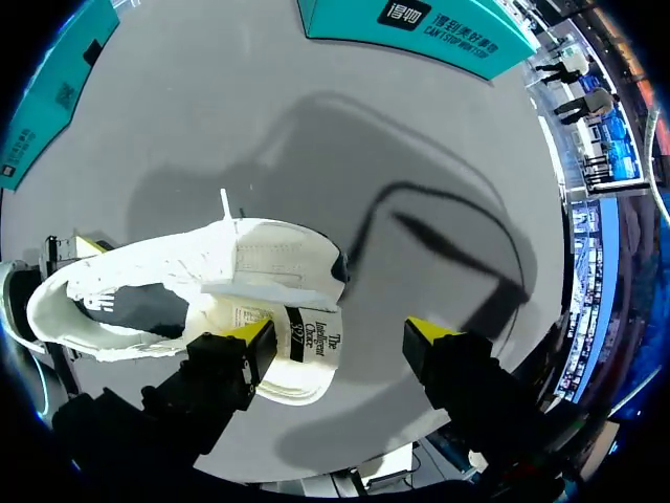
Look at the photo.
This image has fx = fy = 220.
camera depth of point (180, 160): 6.5 inches
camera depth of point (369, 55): 8.5 inches
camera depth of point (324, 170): 8.0 inches
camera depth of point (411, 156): 9.0 inches
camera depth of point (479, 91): 10.8 inches
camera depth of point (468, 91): 10.4 inches
